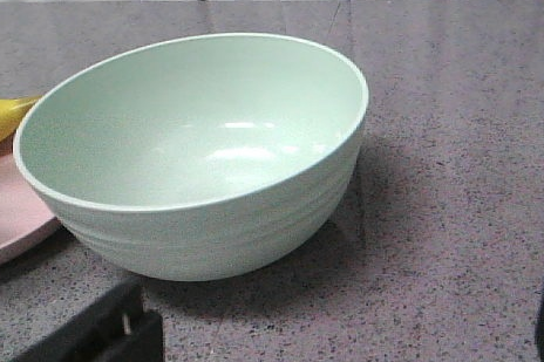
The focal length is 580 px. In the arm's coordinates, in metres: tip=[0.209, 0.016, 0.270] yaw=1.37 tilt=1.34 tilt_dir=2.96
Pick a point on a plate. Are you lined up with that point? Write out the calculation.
Plate: at (7, 220)
Spot straight below the gripper: below the picture
Gap right in the picture ≈ -0.243 m
Gap up in the picture ≈ 0.233 m
Picture right, in the arm's axes = (cos(yaw), sin(yaw)) = (cos(1.37), sin(1.37)) = (0.199, 0.980)
Picture up, in the arm's axes = (-sin(yaw), cos(yaw)) = (-0.980, 0.199)
Move = gap right × picture right + gap up × picture up = -0.243 × (0.199, 0.980) + 0.233 × (-0.980, 0.199) = (-0.277, -0.192) m
Target = tip + move = (0.209, 0.016) + (-0.277, -0.192) = (-0.068, -0.176) m
Length of the move = √((-0.277)² + (-0.192)²) = 0.337 m
Lined up (within 0.02 m)? 0.337 ≥ 0.02, so no
